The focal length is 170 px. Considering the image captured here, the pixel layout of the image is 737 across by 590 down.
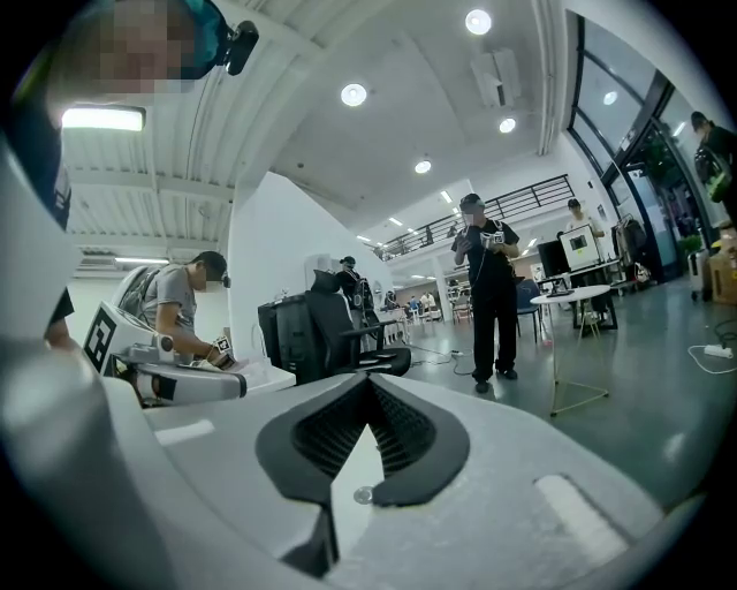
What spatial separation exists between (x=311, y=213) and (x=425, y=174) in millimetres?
4609

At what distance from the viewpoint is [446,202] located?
677.7 cm

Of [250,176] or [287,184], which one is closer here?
[250,176]

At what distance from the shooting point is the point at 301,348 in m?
1.32

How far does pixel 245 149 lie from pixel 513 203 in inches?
250.39

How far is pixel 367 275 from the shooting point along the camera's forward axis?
13.036ft

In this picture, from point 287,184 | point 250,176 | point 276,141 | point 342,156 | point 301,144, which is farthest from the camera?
point 342,156

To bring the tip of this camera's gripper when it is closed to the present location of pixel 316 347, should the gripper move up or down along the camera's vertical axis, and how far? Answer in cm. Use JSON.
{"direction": "down", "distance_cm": 40.3}

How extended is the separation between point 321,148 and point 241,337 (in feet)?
17.20

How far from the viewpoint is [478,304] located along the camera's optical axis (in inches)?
51.62

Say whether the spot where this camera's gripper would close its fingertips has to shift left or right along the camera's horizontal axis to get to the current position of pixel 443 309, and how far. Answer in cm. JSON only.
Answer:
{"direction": "right", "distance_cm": 247.8}

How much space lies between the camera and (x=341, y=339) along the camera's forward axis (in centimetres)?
117.5

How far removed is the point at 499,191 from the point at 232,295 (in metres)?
7.15

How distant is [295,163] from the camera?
4.34 m

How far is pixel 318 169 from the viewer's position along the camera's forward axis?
189.31 inches

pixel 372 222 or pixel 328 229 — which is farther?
pixel 372 222

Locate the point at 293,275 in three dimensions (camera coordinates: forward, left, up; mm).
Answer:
(2561, 1165, 208)

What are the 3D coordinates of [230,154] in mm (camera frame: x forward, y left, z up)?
(1239, 1417, 1385)

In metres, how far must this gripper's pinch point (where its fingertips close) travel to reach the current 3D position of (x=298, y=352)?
1.43

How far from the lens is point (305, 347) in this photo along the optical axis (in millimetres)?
1306

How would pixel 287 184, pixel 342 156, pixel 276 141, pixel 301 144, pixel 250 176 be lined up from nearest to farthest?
pixel 276 141 < pixel 250 176 < pixel 287 184 < pixel 301 144 < pixel 342 156

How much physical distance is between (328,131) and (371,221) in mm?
4477

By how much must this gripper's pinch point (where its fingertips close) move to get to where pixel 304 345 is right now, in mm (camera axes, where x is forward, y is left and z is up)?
(1205, 504, -392)

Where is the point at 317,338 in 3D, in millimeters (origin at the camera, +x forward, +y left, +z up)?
(1332, 409, -389)

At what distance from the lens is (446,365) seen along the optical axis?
1.87 meters

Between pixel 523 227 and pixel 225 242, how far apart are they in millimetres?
7108
